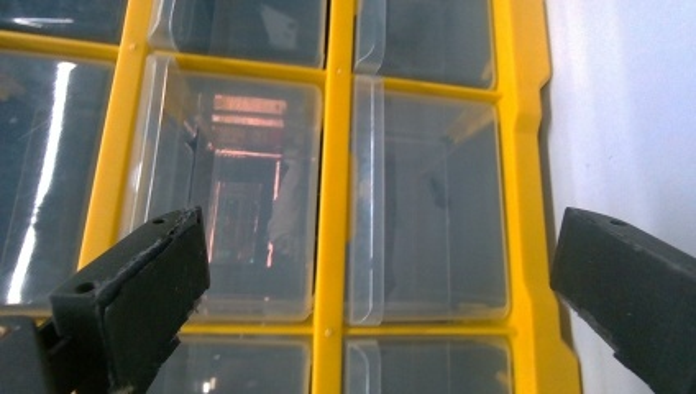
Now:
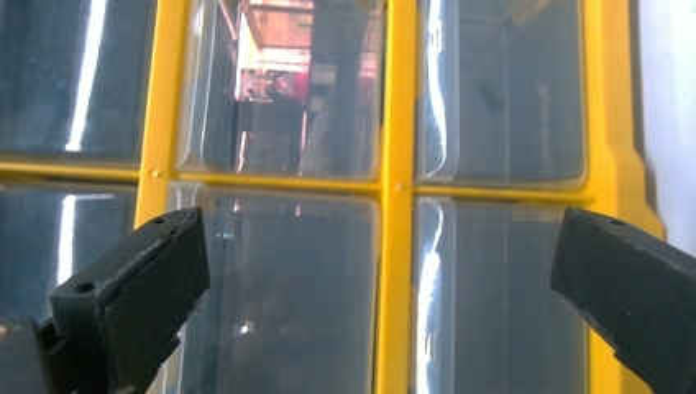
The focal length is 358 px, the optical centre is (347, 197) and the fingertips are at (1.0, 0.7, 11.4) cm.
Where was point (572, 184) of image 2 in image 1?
[498, 313]
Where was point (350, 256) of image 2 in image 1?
out of view
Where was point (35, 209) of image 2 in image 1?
out of view
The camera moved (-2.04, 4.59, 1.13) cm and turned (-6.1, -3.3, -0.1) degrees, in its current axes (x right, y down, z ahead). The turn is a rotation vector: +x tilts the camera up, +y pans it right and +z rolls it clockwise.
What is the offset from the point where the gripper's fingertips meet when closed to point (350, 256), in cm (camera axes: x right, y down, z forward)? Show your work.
In image 1: out of view, so can't triangulate
Depth: about 14.9 cm
Right of the camera = (x - centre x) * depth / focal length = (350 - 347) * 14.9 / 358 = 0.1 cm
Down from the camera = (y - centre y) * depth / focal length = (256 - 197) * 14.9 / 358 = 2.5 cm
From the fingertips = (right, down, depth) - fingertips = (0.1, 2.5, 14.9) - (1.0, 0.7, 11.4) = (-0.9, 1.8, 3.5) cm
Between the fingers? no
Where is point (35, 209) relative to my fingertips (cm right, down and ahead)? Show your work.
In image 1: out of view, so can't triangulate
Depth: about 14.4 cm
Right of the camera: about -12.7 cm
Down from the camera: about 0.5 cm
From the fingertips = (right, down, depth) - fingertips = (-12.7, 0.5, 14.4) - (1.0, 0.7, 11.4) = (-13.7, -0.2, 3.0) cm
Between the fingers? no
